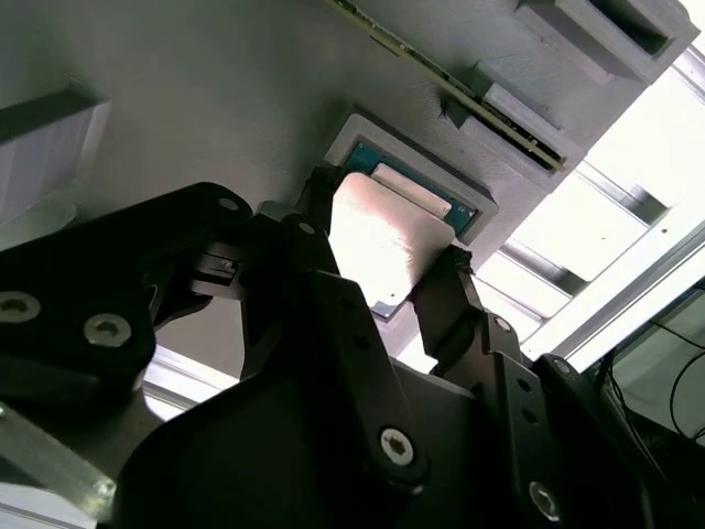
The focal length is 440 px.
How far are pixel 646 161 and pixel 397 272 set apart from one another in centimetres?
9.7

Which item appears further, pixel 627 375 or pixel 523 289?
pixel 627 375

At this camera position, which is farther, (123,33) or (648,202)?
(648,202)

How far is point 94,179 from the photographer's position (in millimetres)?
154

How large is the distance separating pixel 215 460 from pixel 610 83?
5.85 inches

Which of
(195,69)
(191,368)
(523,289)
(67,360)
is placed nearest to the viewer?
(67,360)

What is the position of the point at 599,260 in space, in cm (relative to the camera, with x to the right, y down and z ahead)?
(10.0, -0.1, 17.5)

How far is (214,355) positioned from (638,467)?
0.165 m

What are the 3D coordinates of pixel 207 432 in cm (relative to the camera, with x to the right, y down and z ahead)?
(-2.0, 2.3, 5.9)

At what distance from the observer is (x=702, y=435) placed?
1.291 m

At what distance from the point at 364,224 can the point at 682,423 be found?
1.567 metres

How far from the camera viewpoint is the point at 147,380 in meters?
0.218

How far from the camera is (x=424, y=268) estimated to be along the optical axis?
0.154m

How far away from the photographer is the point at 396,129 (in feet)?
0.468

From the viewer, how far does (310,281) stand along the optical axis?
0.089m

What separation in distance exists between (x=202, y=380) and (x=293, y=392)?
0.533 feet

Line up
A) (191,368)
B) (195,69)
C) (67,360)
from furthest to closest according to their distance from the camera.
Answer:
(191,368), (195,69), (67,360)

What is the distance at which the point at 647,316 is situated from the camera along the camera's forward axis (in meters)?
0.188

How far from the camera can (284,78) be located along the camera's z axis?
136mm

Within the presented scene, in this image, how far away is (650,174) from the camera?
15.6 centimetres

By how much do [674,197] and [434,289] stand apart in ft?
0.323

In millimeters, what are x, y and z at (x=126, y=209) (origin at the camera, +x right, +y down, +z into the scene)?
(-48, -11, 92)

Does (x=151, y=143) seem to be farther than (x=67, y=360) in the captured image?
Yes
